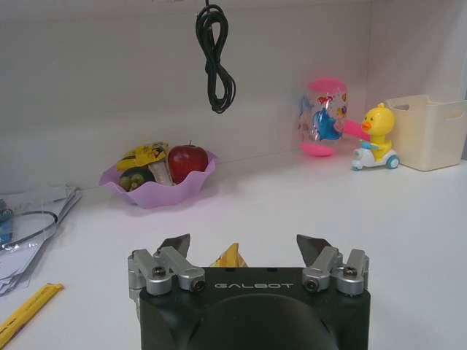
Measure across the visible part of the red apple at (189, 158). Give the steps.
Real size ≈ 7.5 cm
Edge pixels: (169, 168), (205, 151)
Apparent size = sqrt((205 - 169)^2 + (168 - 151)^2) = 40 px
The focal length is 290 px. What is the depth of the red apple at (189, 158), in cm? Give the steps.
Distance from the camera = focal length * real size / apparent size = 290 * 7.5 / 40 = 54.4 cm
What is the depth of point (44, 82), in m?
0.539
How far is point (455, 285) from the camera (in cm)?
27.2
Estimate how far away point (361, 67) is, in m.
0.710
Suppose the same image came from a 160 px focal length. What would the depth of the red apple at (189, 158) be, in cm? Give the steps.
Distance from the camera = focal length * real size / apparent size = 160 * 7.5 / 40 = 30.0 cm
